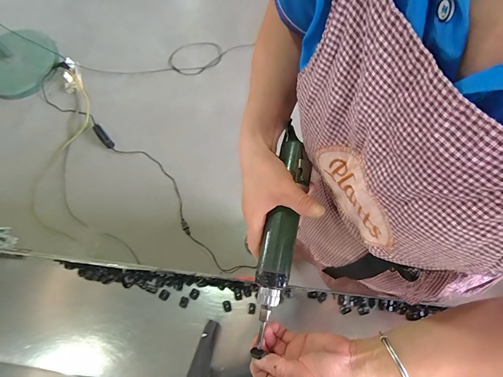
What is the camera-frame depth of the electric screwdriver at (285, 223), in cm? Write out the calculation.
Edges: (299, 139), (254, 353)
Real span across the line of sight ≈ 26.5 cm
Span in pixels = √((299 - 254)² + (353 - 139)²) = 219 px
Focal length ≈ 300 px
Depth = focal length · real span / span in pixels = 300 · 26.5 / 219 = 36.3 cm
